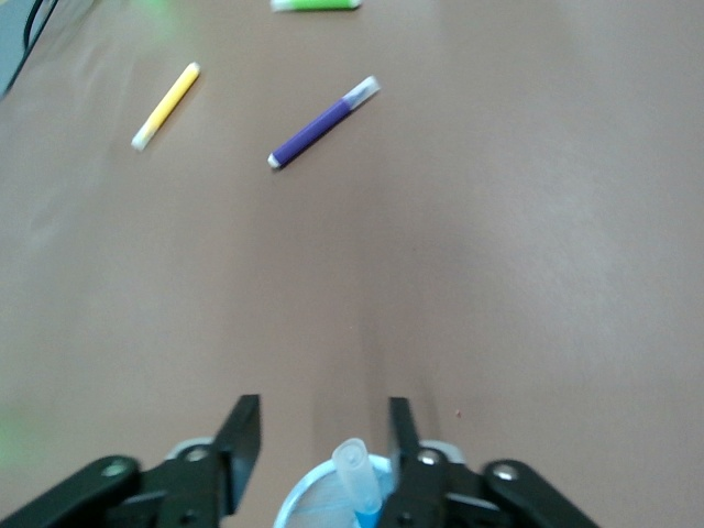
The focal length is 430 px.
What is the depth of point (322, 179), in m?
0.404
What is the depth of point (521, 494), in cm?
9.8
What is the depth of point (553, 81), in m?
0.351
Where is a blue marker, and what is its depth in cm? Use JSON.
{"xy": [282, 156], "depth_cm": 42.4}
